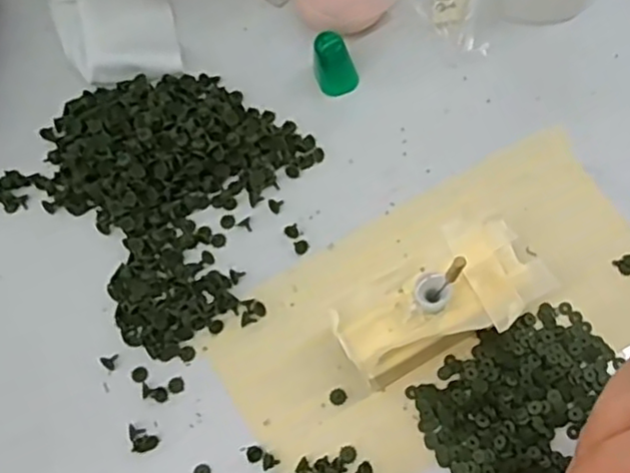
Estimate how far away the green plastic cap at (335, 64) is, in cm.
32.8
